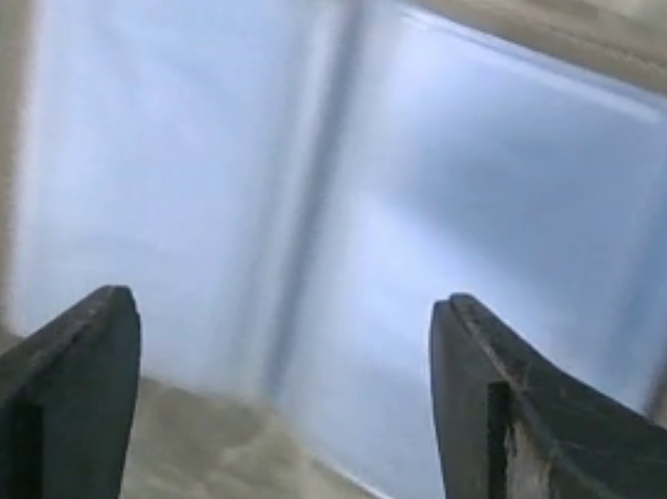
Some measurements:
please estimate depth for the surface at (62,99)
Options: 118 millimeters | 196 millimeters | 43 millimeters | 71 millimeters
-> 196 millimeters
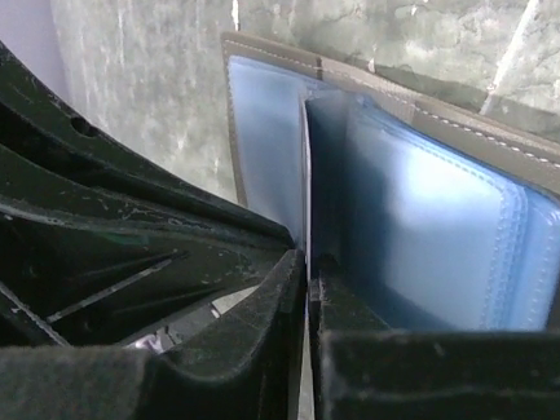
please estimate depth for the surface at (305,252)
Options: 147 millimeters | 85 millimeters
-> 147 millimeters
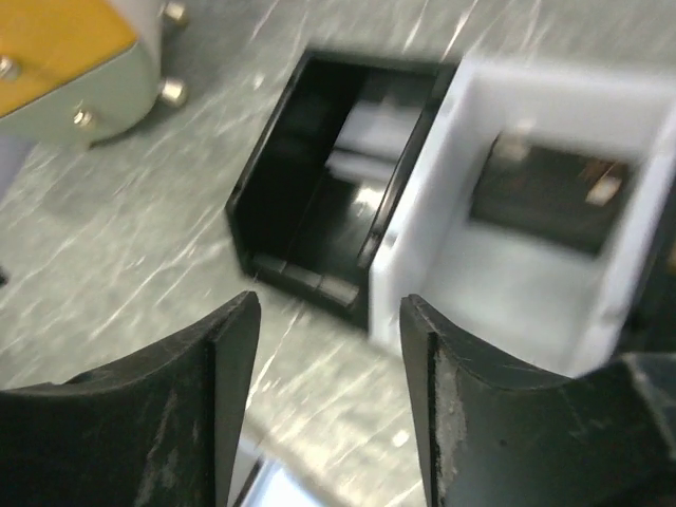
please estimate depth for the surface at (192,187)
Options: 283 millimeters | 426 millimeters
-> 426 millimeters
